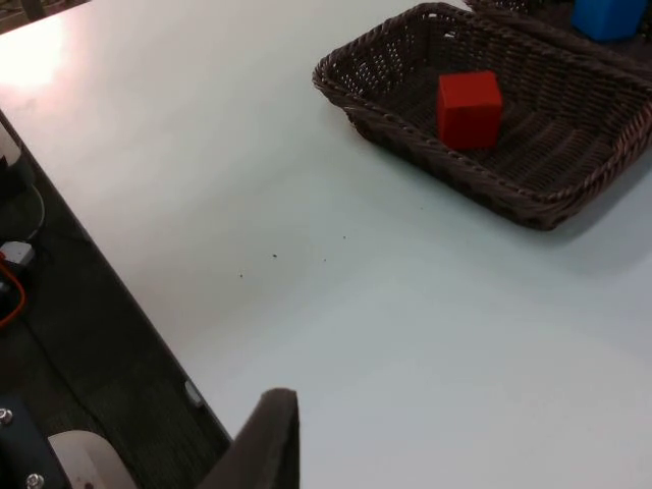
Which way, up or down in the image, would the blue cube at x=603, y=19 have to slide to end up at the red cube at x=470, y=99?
down
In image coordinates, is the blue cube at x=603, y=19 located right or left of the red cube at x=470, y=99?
right
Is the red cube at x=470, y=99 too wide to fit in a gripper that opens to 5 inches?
no
